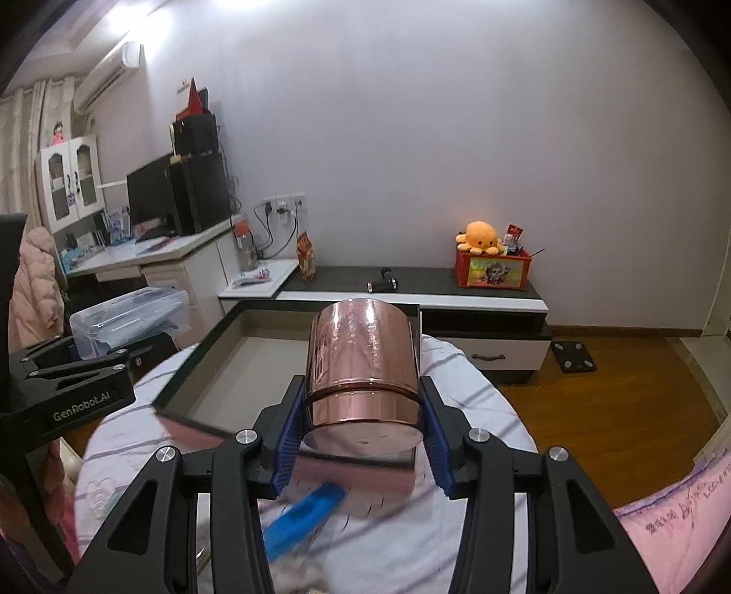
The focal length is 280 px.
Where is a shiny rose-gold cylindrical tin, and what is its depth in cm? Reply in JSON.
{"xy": [361, 403], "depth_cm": 8.4}
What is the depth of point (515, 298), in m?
1.072
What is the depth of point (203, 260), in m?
1.095
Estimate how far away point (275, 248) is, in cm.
145.1
